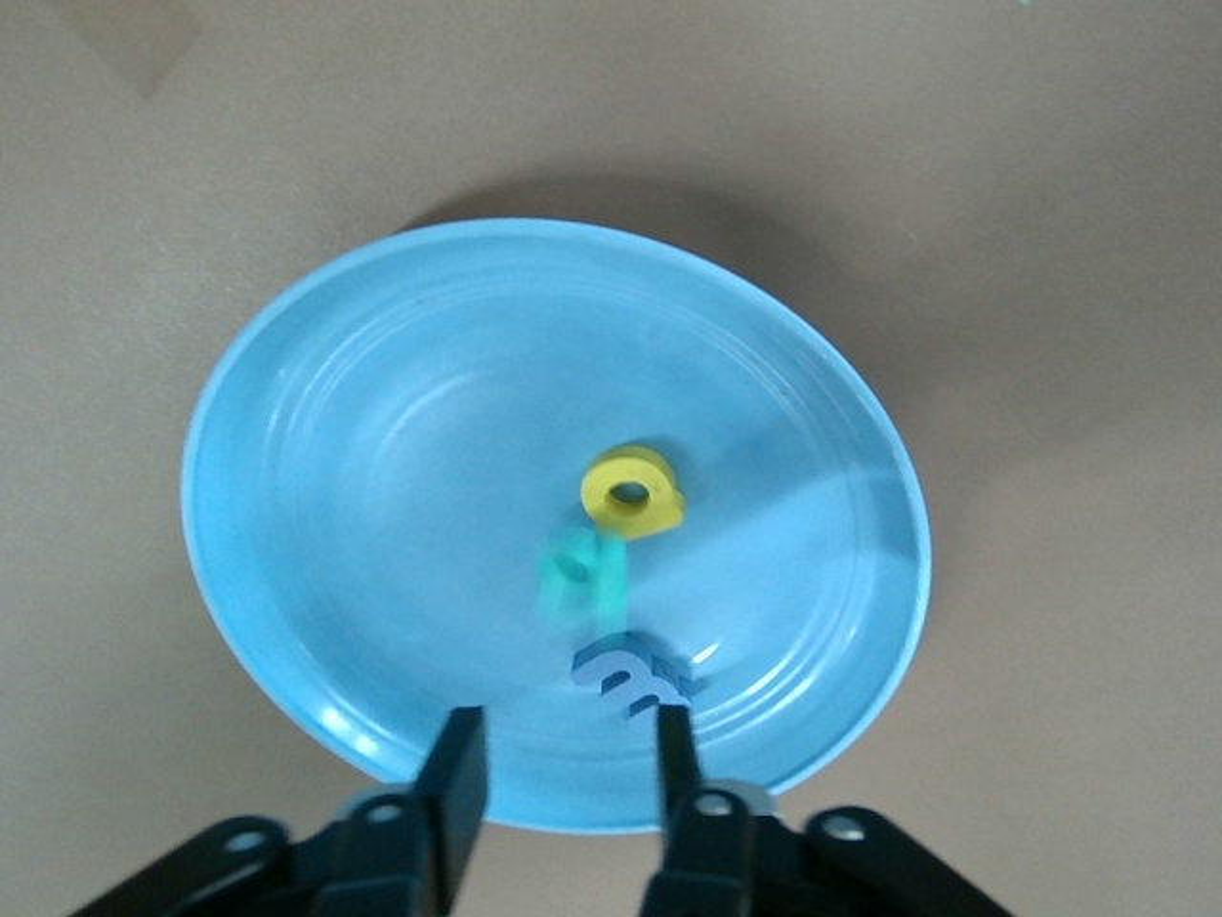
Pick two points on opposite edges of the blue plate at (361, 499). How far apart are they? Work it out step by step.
True span: about 19.0 cm
Edges: (202, 390), (909, 659)
Apparent span = sqrt((909 - 202)^2 + (659 - 390)^2) = 756 px
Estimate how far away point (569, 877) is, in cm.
30.1
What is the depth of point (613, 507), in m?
0.20
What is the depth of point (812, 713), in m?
0.22
